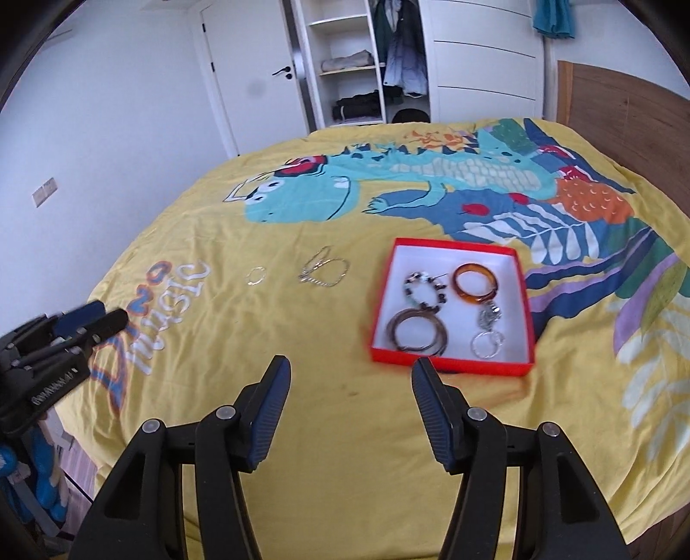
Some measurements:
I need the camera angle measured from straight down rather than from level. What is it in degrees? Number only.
46
